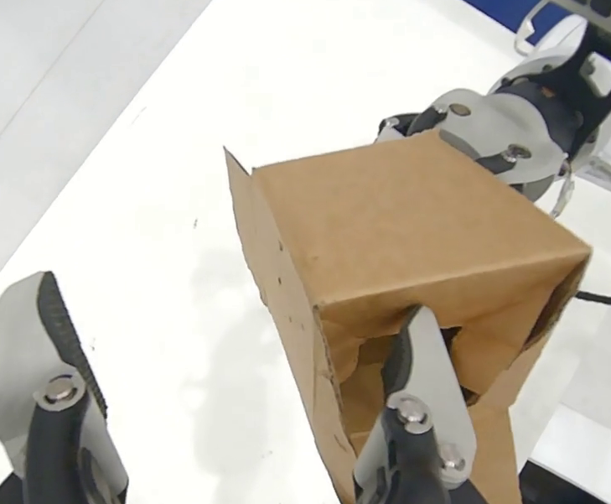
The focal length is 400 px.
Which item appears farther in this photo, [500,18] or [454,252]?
[500,18]

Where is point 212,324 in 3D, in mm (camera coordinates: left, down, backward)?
(99, 77, -423)

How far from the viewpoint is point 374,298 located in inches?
4.89

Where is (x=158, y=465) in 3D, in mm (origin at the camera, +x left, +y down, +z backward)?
(150, 222, -376)

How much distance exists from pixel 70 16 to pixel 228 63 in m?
1.14

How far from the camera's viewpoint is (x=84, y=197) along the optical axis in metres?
0.43

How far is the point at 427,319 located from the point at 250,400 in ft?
1.08

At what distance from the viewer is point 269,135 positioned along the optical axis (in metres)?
0.49

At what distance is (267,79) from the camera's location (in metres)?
0.51

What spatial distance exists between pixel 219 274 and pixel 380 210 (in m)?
0.31

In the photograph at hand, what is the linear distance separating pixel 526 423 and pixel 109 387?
0.46 metres

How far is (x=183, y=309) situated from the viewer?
421 mm

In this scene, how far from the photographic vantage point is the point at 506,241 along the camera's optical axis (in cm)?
13.7

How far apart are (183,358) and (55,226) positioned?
0.21 m

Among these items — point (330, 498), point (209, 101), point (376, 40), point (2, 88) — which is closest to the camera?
point (330, 498)

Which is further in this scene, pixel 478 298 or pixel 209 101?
pixel 209 101

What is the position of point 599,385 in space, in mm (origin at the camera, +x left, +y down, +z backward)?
(-857, 388, -1251)

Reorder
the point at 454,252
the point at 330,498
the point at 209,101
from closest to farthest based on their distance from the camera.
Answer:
the point at 454,252
the point at 330,498
the point at 209,101

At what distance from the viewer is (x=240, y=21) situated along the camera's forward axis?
1.701 feet

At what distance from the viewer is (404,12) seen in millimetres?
559

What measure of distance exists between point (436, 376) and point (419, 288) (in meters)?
0.03

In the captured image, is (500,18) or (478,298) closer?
(478,298)

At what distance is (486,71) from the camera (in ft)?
1.83
